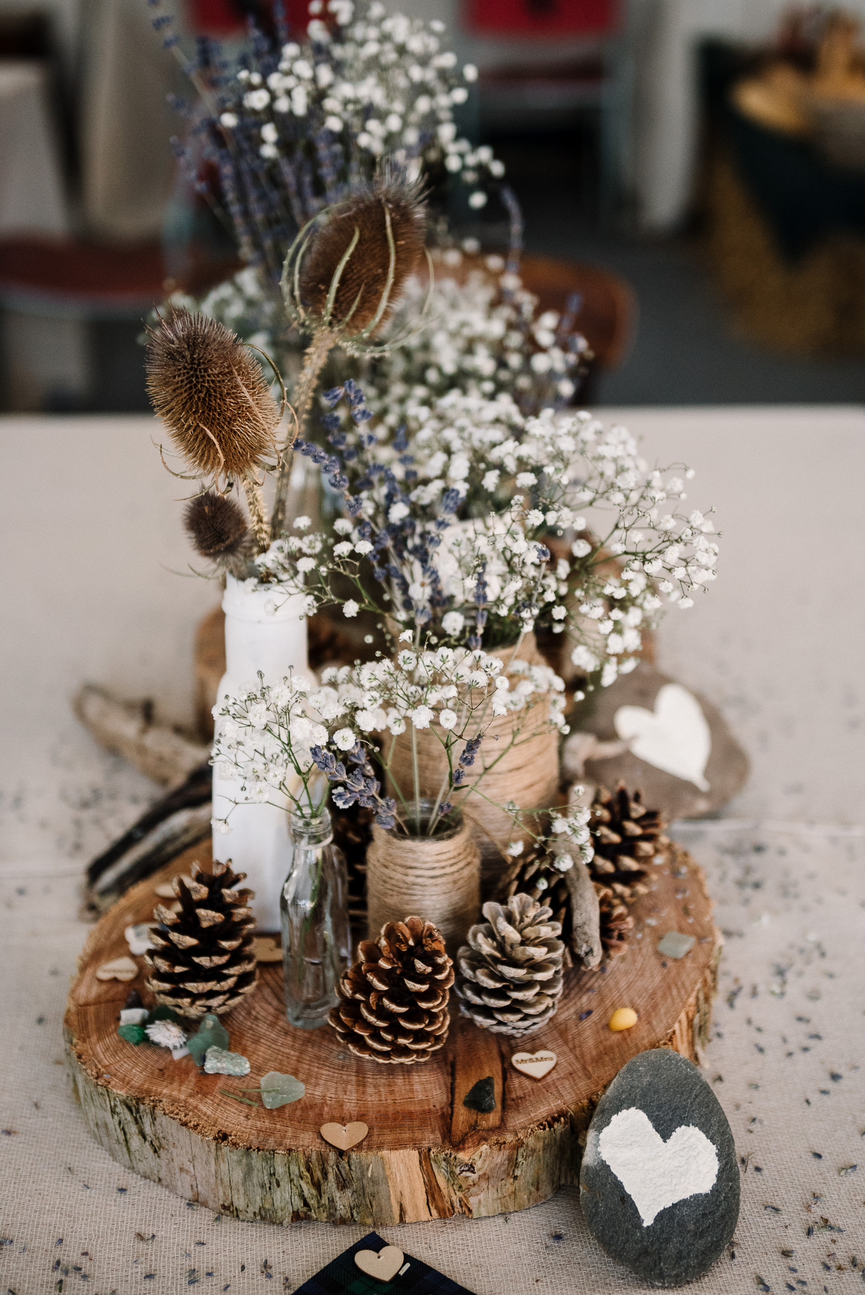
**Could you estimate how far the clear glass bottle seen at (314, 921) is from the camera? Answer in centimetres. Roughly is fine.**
approximately 78 centimetres

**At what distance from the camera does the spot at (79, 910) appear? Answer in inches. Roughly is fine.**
approximately 37 inches

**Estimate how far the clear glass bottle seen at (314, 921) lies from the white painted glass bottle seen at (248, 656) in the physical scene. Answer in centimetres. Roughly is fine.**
approximately 12 centimetres

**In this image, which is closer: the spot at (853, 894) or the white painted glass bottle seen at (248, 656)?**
the white painted glass bottle seen at (248, 656)

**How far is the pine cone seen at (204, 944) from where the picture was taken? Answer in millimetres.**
approximately 778 millimetres

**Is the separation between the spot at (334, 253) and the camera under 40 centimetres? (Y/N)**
N

